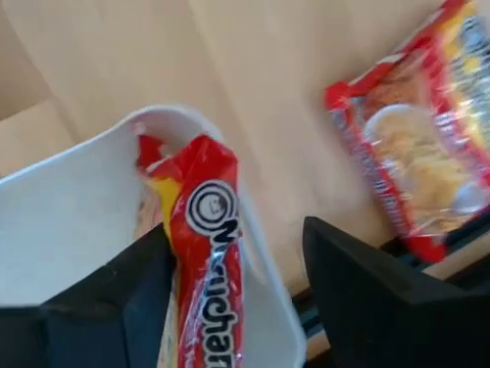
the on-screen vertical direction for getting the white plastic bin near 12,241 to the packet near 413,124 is up
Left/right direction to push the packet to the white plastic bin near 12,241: left.
